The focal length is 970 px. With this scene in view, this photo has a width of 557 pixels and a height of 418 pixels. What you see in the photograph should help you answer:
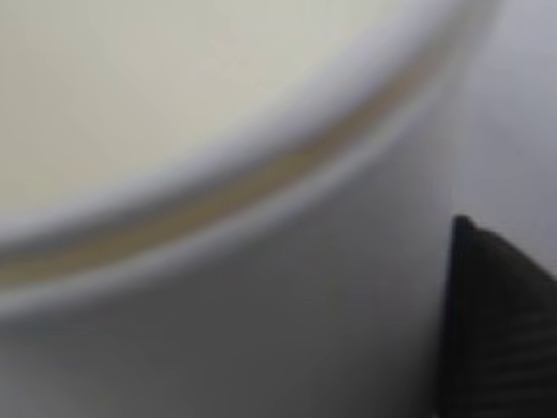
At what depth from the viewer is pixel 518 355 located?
0.101 metres

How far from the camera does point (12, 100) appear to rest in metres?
0.124

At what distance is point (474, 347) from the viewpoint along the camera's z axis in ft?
0.361

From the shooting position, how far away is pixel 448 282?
11.5 centimetres

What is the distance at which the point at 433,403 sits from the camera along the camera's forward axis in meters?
0.121

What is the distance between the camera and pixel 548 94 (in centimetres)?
17.1

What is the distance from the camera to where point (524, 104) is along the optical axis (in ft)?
0.561

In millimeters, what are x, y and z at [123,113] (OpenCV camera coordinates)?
(-21, -13, 132)

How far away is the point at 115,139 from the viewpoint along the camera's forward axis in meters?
0.134

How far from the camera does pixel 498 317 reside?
0.104 m

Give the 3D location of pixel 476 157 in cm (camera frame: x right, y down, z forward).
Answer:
(3.3, -0.9, 16.6)
